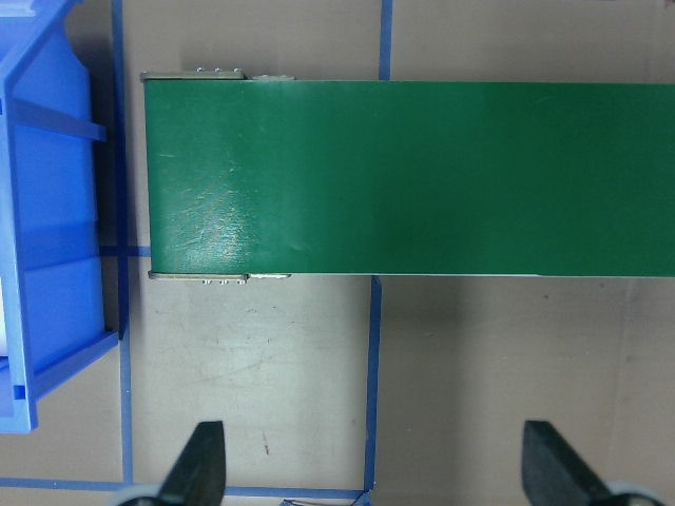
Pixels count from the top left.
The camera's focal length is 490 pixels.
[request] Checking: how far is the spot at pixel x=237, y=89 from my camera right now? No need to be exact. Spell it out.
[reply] Thirty-seven centimetres.
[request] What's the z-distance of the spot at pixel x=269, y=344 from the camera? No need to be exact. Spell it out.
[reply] Forty-six centimetres.
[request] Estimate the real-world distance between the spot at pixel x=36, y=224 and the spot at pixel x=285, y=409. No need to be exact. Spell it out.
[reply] Twenty-six centimetres.
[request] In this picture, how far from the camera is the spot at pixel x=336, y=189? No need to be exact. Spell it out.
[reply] Thirty-eight centimetres.
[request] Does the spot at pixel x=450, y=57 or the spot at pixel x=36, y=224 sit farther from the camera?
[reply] The spot at pixel x=450, y=57.
